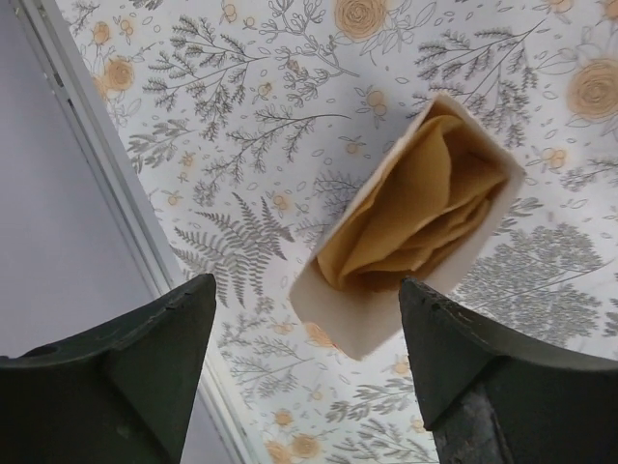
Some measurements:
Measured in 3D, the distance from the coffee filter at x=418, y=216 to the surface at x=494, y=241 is 5.3 inches.
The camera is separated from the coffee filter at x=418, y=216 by 8.1 inches.
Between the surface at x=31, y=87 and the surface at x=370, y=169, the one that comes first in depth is the surface at x=370, y=169.
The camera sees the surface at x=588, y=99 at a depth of 10.5 inches.
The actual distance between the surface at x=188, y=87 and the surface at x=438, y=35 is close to 8.3 inches.
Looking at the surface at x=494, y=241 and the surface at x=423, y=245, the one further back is the surface at x=494, y=241.
